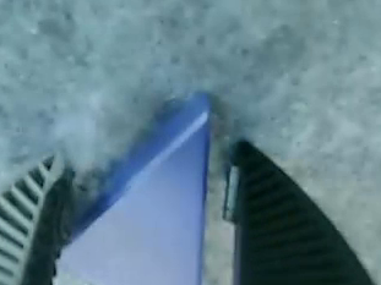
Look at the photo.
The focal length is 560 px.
> Can you tell me whether point x=299, y=162 or point x=61, y=65 is closer to the camera?
Point x=61, y=65
> Estimate the camera's range to the violet-blue triangle at pixel x=157, y=227. Roughly is fine.
Roughly 0.11 m
> Please give distance of point x=299, y=162 from the violet-blue triangle at pixel x=157, y=227. Roughly is fine.
Roughly 0.03 m
> distance camera point x=309, y=75
Roughly is fine.
Roughly 0.11 m
> Find the depth of point x=68, y=181. Roughly is fine.
Roughly 0.11 m
> Find the depth of point x=271, y=207. Roughly is fine.
Roughly 0.10 m
> What depth would a depth sensor at the camera report for point x=315, y=1? Roughly is fine.
Roughly 0.10 m
> I want to know how far point x=271, y=207 is from point x=68, y=181. Roughly is fine.
Roughly 0.04 m
